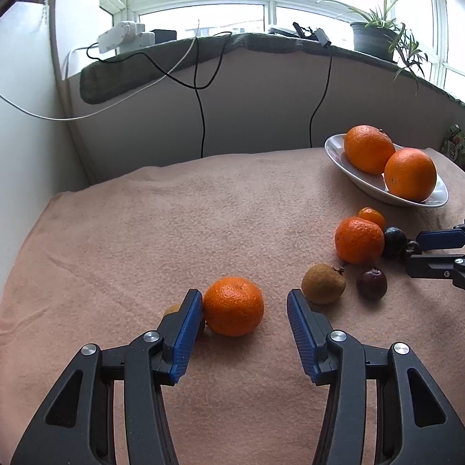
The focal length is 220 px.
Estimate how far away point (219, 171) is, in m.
0.25
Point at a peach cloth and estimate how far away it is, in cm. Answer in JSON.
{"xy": [113, 252], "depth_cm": 17.4}
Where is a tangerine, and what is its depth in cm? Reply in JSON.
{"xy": [232, 307], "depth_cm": 11.0}
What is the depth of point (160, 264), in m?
0.17
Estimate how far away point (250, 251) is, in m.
0.17
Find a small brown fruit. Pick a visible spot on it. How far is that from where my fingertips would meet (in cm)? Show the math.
Where the fingertips would meet: at (244, 295), depth ≈ 13.1 cm
Small brown fruit: at (323, 283), depth ≈ 12.6 cm
Forward = object depth - fingertip depth = 12.6 - 13.1 = -0.5 cm
Right of the fingertips ≈ 4.8 cm
Down from the fingertips ≈ -0.7 cm
Distance = sqrt(forward^2 + right^2 + down^2) = sqrt((-0.5)^2 + 4.8^2 + (-0.7)^2) = 4.9 cm
